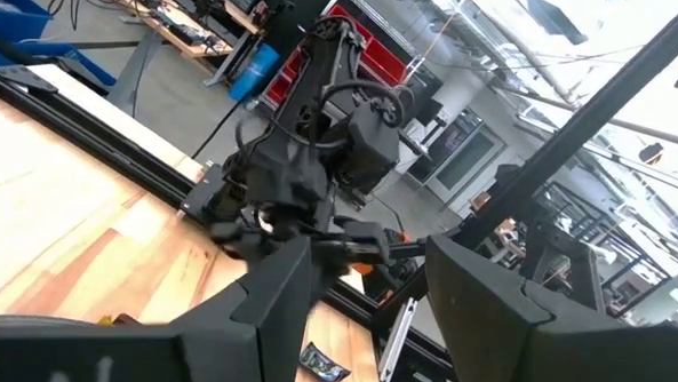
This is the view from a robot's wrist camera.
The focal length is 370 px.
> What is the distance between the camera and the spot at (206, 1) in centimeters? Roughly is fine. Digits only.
217
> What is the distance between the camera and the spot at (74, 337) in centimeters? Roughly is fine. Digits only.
3
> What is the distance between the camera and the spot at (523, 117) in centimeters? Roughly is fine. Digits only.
464
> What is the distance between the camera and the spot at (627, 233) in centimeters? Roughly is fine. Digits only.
428
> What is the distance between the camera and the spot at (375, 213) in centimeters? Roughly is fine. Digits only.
451
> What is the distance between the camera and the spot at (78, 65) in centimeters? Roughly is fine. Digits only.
207
